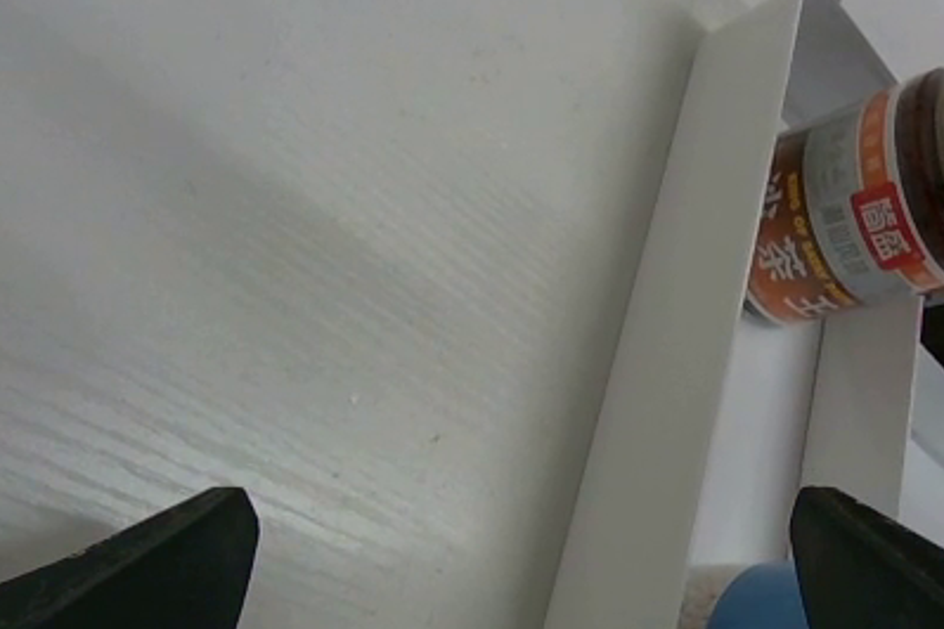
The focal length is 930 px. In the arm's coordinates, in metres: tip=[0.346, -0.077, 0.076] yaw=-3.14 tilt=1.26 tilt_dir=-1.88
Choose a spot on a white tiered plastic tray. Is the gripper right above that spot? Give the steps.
White tiered plastic tray: at (668, 488)
Where the gripper would land: (321, 540)
Error right in the picture ≈ 0.070 m
Error up in the picture ≈ 0.014 m
Picture right, in the arm's axes = (cos(yaw), sin(yaw)) = (cos(-3.14), sin(-3.14)) = (-1.000, -0.002)
Picture up, in the arm's axes = (-sin(yaw), cos(yaw)) = (0.002, -1.000)
Move = error right × picture right + error up × picture up = 0.070 × (-1.000, -0.002) + 0.014 × (0.002, -1.000) = (-0.070, -0.014) m
Goal = tip + move = (0.346, -0.077) + (-0.070, -0.014) = (0.276, -0.091) m
Length of the move = √((-0.070)² + (-0.014)²) = 0.071 m
Lined up (within 0.02 m)? 0.071 ≥ 0.02, so no
